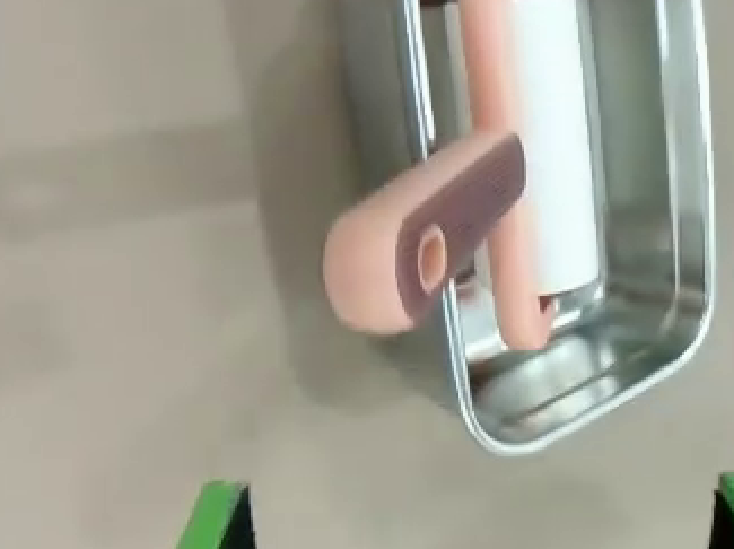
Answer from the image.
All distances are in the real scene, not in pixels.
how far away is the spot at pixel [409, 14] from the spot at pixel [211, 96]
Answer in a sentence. In the real scene, the spot at pixel [211, 96] and the spot at pixel [409, 14] are separated by 7.0 centimeters, point to point.
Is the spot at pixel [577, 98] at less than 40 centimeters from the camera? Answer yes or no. yes
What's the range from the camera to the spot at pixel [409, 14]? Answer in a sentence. The range from the camera to the spot at pixel [409, 14] is 20.9 centimeters.
